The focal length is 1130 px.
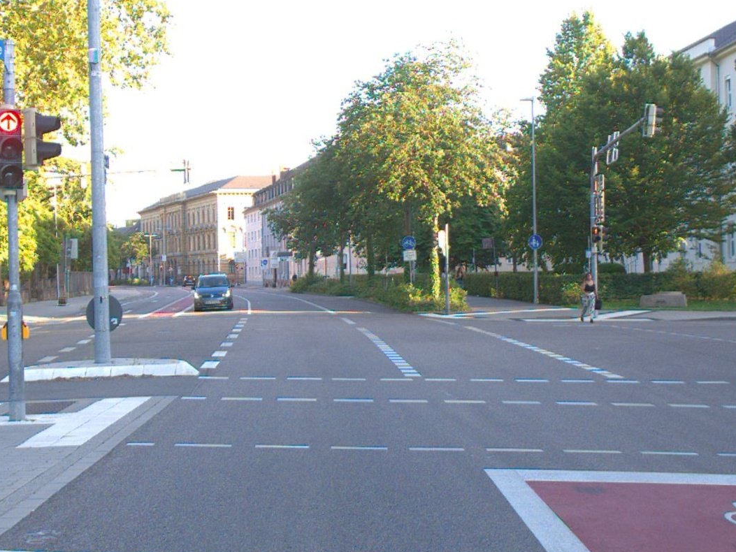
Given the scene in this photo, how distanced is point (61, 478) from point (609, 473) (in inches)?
167

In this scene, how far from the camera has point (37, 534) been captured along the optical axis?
21.4ft

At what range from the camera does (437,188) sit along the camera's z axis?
148 feet

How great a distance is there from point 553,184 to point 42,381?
1361 inches

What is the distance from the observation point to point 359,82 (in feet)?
174

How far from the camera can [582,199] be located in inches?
1891

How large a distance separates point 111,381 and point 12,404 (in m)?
3.09

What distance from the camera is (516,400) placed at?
14.2 metres

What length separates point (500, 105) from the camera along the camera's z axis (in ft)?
144

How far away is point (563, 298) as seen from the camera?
154 feet

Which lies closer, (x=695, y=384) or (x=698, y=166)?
(x=695, y=384)

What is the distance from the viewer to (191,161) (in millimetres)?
43526

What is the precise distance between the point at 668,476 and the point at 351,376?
8834 mm

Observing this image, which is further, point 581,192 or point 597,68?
point 597,68

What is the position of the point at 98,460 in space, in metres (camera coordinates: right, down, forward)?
(-2.20, 1.43, 9.14)

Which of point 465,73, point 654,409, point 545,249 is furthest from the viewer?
point 545,249

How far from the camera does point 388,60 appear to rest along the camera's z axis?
51.9 meters

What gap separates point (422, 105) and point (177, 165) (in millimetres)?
9732

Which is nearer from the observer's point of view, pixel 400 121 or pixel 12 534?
pixel 12 534

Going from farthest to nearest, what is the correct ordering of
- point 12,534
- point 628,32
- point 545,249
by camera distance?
point 545,249 > point 628,32 > point 12,534

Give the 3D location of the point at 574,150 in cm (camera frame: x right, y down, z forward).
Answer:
(896, -520, 4938)

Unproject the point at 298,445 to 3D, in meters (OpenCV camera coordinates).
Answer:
(-0.62, 1.45, 10.14)

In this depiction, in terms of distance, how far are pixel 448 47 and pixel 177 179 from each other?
12.1 meters
